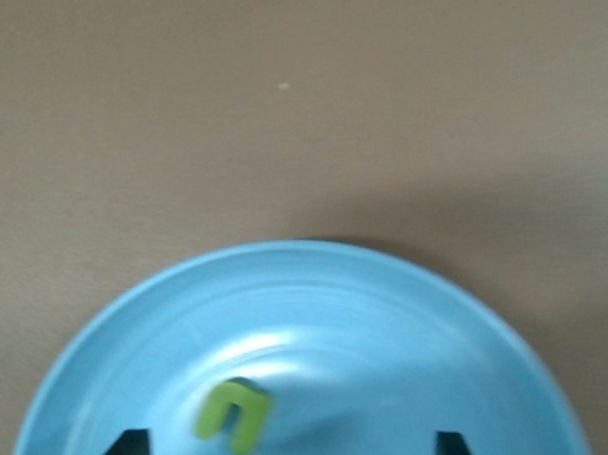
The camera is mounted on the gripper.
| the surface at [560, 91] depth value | 7.9 in |
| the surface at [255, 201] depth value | 8.2 in |
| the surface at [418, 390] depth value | 7.5 in |
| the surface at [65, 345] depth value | 8.3 in |
